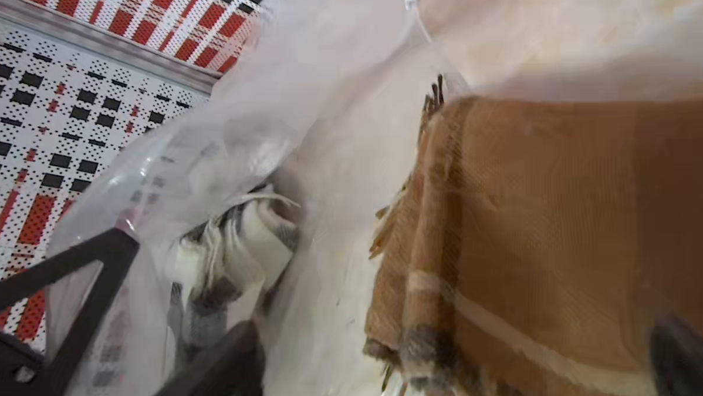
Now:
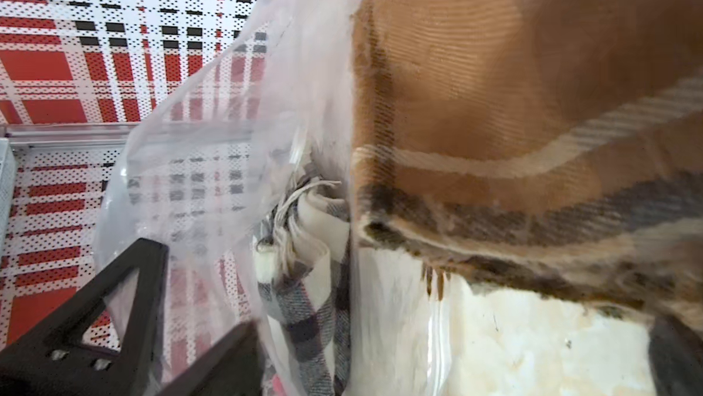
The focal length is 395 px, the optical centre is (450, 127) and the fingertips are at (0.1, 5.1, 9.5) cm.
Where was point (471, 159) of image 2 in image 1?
[524, 334]
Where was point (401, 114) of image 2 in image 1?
[466, 249]
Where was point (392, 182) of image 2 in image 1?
[454, 333]
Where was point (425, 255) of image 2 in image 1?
out of view
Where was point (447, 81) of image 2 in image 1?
[523, 242]
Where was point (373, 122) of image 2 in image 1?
[441, 249]
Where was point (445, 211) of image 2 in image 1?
[498, 394]
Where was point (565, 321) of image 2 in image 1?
out of view
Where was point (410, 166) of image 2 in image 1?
[466, 317]
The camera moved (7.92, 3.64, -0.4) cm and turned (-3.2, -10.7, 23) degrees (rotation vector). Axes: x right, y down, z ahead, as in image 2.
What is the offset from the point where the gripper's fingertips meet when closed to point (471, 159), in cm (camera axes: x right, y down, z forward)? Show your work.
In image 1: (524, 334)
Lens distortion: small
Without the rotation = (524, 334) rotated by (3.2, 10.7, -23) degrees = (676, 259)
Disparity in x = 676 - 471 = 205 px
Pixels from centre = 676 - 450 = 226 px
Depth = (focal length * move right - pixels from centre * move ahead) / disparity = (395 * 7.92 - 226 * (-0.4)) / 205 = (3128.4 - (-90.4)) / 205 = 3218.8 / 205 = 15.7 cm
Right of the camera = (x - centre x) * depth / focal length = (471 - 450) * 15.7 / 395 = 0.8 cm
Down from the camera = (y - centre y) * depth / focal length = (159 - 127) * 15.7 / 395 = 1.3 cm
From the fingertips = (right, down, depth) - fingertips = (0.8, 1.3, 15.7) - (0.1, 5.1, 9.5) = (0.7, -3.8, 6.2) cm
Is that point where the fingertips would close? no
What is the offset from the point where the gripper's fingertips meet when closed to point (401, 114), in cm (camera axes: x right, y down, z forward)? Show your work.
In image 1: (466, 249)
Lens distortion: small
Without the rotation = (466, 249) rotated by (3.2, 10.7, -23) degrees = (582, 199)
Disparity in x = 582 - 401 = 181 px
Pixels from centre = 582 - 450 = 132 px
Depth = (focal length * move right - pixels from centre * move ahead) / disparity = (395 * 7.92 - 132 * (-0.4)) / 181 = (3128.4 - (-52.8)) / 181 = 3181.2 / 181 = 17.6 cm
Right of the camera = (x - centre x) * depth / focal length = (401 - 450) * 17.6 / 395 = -2.2 cm
Down from the camera = (y - centre y) * depth / focal length = (114 - 127) * 17.6 / 395 = -0.6 cm
From the fingertips = (right, down, depth) - fingertips = (-2.2, -0.6, 17.6) - (0.1, 5.1, 9.5) = (-2.3, -5.7, 8.1) cm
Is that point where the fingertips would close? no
